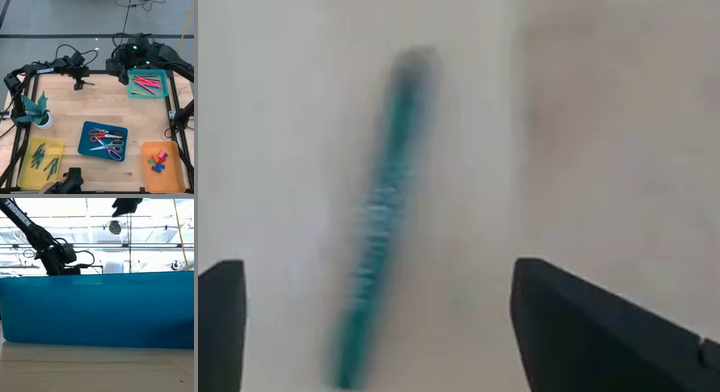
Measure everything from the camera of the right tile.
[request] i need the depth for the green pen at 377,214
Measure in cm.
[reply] 17.6
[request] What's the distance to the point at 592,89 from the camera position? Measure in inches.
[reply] 7.2
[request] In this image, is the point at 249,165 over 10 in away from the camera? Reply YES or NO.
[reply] NO
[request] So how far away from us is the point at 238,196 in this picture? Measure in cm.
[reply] 17.6
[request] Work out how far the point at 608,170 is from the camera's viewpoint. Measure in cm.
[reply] 18.0
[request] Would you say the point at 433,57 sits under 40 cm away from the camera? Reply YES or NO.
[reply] YES
